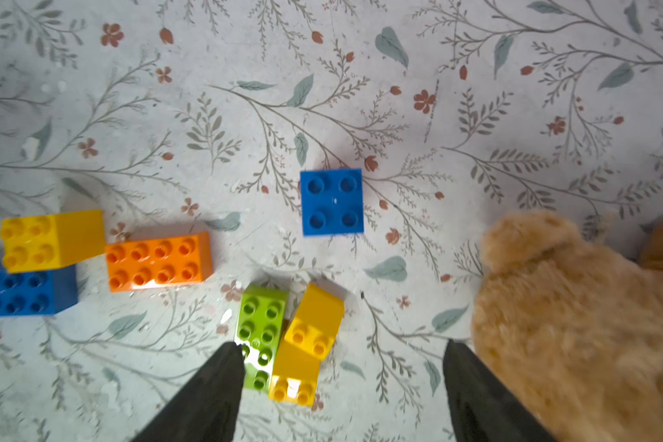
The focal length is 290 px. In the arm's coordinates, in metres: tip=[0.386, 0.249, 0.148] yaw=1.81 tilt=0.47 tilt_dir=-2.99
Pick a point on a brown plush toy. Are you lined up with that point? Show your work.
Brown plush toy: at (605, 336)
Where the gripper would land: (338, 266)
Gap right in the picture ~ 0.133 m
Gap up in the picture ~ -0.014 m
Picture right, in the arm's axes = (cos(yaw), sin(yaw)) = (cos(1.81), sin(1.81)) = (-0.237, 0.972)
Picture up, in the arm's axes = (-sin(yaw), cos(yaw)) = (-0.972, -0.237)
Move = gap right * picture right + gap up * picture up = 0.133 * (-0.237, 0.972) + (-0.014) * (-0.972, -0.237) = (-0.018, 0.133) m
New position = tip + move = (0.386, 0.249) + (-0.018, 0.133) = (0.368, 0.382) m
Length of the move = sqrt((-0.018)**2 + 0.133**2) = 0.134 m
Lined up (within 0.02 m)? 0.134 >= 0.02, so no
